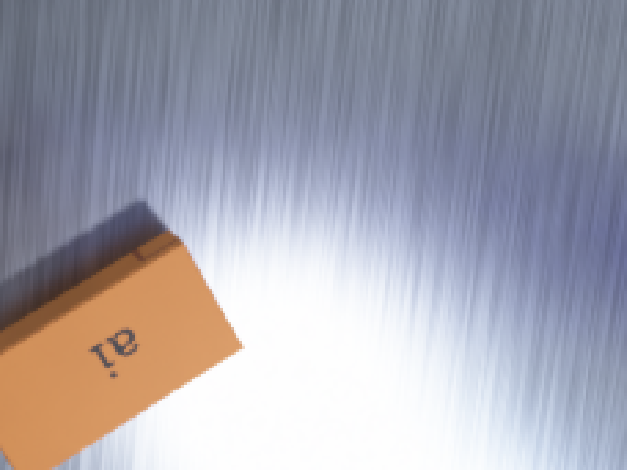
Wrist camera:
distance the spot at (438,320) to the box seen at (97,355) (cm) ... 11.6
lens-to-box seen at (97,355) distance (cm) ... 28.1
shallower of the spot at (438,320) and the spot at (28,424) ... spot at (28,424)
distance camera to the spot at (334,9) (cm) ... 31.2
